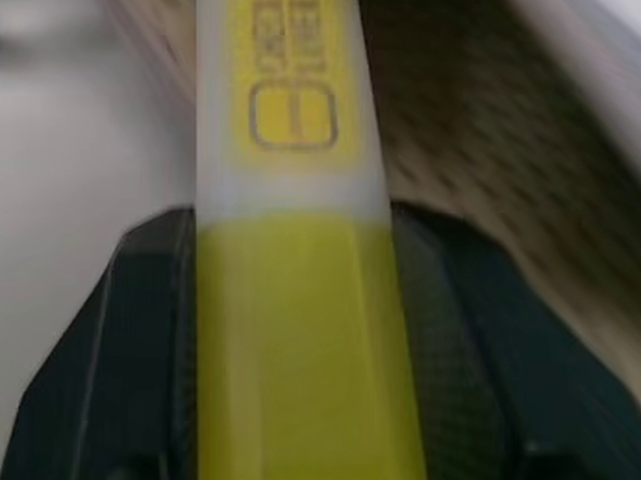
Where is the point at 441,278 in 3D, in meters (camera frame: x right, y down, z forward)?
(0.012, 0.004, 0.078)

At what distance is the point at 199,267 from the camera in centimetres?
8.8

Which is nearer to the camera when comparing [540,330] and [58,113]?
[540,330]

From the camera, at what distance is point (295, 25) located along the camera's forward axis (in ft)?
0.344

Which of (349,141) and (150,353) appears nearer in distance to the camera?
(150,353)

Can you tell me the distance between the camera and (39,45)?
16.7cm

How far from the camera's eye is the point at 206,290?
0.086 metres

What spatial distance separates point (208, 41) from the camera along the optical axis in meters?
0.102

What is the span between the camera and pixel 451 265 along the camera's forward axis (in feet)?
0.258

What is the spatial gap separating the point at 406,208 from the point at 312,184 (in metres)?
0.012

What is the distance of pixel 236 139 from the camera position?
0.311 feet

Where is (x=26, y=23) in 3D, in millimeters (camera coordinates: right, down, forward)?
(-72, -53, 168)

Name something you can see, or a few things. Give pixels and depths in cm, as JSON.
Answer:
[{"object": "highlighter", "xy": [289, 297], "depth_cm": 8.5}]

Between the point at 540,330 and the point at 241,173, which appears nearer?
the point at 540,330

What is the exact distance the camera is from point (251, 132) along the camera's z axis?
9.5 centimetres

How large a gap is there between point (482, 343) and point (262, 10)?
0.060m

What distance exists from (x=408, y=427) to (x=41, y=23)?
0.138 m
